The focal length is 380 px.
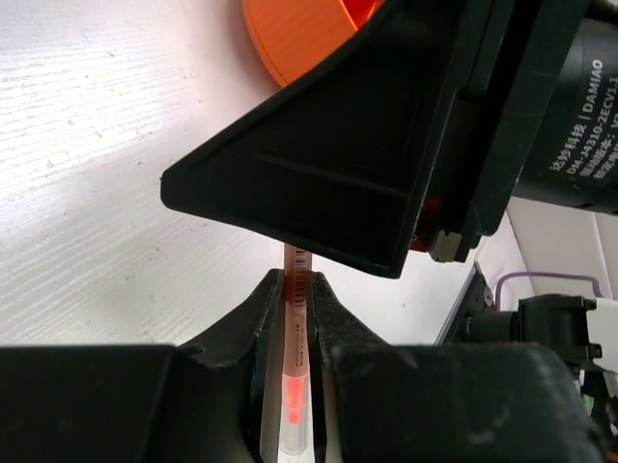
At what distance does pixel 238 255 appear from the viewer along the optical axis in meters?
0.259

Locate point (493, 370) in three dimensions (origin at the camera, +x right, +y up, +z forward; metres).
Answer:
(0.016, -0.012, 0.032)

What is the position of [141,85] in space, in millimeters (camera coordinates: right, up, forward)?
(-102, 91, 225)

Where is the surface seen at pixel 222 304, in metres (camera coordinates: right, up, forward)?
(-0.058, -0.044, 0.244)

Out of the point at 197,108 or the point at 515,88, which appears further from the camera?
the point at 197,108

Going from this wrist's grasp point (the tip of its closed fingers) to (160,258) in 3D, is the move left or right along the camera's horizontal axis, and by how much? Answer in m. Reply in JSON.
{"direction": "left", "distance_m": 0.082}

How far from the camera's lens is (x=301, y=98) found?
0.345 ft

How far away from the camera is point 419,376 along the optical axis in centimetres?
3.2

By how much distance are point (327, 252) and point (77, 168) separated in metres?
0.156

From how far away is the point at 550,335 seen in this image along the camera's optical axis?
1.277ft

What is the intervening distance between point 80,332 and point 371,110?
17.4 centimetres

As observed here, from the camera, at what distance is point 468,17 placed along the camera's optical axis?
83 mm

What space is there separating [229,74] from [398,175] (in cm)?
21.5

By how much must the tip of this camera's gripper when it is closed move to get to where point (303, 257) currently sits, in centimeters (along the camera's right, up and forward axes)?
(0.3, 0.9, -0.8)

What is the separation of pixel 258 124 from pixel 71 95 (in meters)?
0.146

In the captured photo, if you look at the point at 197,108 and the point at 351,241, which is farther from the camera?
the point at 197,108

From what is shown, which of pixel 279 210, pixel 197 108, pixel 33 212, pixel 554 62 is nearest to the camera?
pixel 554 62

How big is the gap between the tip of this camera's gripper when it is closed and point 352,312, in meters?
0.200

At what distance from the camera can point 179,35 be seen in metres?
0.248

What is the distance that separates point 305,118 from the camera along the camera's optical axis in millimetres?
107

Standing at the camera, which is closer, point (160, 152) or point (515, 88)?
point (515, 88)

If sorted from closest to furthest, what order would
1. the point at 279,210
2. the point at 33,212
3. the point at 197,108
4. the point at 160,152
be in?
1. the point at 279,210
2. the point at 33,212
3. the point at 160,152
4. the point at 197,108

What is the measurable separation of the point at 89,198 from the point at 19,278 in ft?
0.163

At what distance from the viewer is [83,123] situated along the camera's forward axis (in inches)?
7.80

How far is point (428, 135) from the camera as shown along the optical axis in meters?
0.094

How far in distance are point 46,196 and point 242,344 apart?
16.1cm

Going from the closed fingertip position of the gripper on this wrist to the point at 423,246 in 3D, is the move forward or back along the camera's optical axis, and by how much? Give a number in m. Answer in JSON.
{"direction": "back", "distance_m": 0.028}
